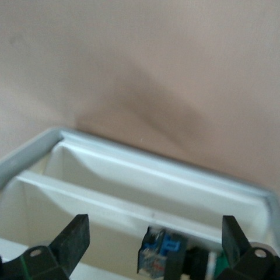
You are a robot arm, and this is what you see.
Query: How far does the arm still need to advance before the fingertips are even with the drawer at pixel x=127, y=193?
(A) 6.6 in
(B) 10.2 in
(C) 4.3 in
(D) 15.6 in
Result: C
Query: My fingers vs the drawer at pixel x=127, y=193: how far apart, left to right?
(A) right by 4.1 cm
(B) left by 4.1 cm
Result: B
